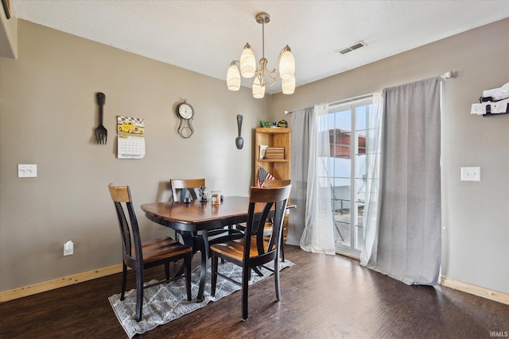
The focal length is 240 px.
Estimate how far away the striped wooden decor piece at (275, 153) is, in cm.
389.8
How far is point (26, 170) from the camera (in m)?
2.152
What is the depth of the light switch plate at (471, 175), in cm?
220.9
